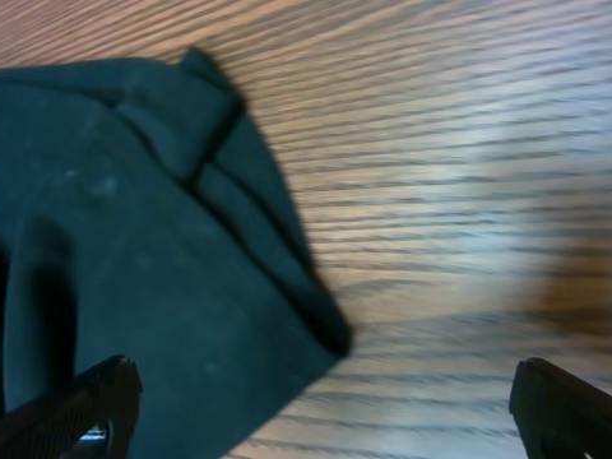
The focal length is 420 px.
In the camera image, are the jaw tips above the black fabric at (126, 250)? No.
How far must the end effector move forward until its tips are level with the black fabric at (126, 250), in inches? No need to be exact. About 3 in.
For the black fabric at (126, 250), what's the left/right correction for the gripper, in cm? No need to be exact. Best guess: 8 cm left.
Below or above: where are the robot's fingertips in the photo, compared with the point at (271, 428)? The robot's fingertips appear above the point at (271, 428) in the photo.
